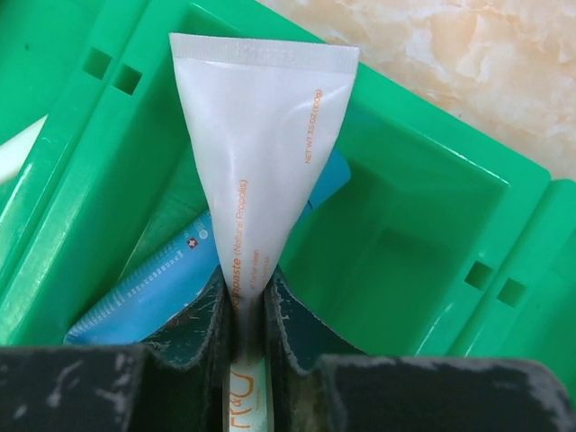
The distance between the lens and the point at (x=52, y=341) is 0.14 m.
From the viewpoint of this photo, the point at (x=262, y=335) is 0.11 m away.
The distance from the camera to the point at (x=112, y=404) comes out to 0.03 m.
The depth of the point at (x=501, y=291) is 0.12 m.
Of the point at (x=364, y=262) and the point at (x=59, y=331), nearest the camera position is the point at (x=59, y=331).
